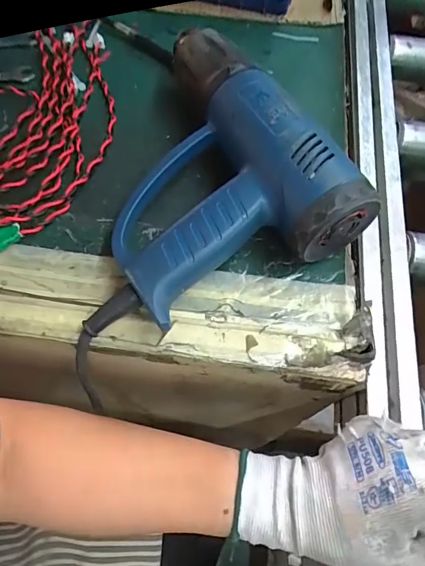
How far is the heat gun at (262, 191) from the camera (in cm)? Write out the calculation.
Opposite edges: (80, 385), (376, 188)
Real span ≈ 27.3 cm
Span in the image = √((376 − 80)² + (385 − 188)²) = 356 px
Focal length ≈ 420 px
Depth = focal length × real span / span in the image = 420 × 27.3 / 356 = 32.2 cm
